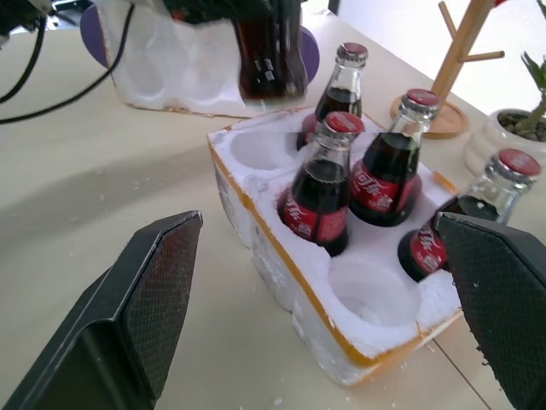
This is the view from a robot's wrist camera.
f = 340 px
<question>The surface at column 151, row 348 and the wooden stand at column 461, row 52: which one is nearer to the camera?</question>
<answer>The surface at column 151, row 348.</answer>
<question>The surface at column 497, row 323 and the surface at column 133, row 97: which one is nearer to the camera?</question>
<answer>The surface at column 497, row 323.</answer>
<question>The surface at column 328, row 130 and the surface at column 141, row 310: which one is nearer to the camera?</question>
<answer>The surface at column 141, row 310.</answer>
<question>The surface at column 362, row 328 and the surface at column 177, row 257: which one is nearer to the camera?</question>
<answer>The surface at column 177, row 257.</answer>
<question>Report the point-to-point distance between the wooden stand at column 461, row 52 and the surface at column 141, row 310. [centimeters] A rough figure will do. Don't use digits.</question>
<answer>Sixty centimetres.</answer>
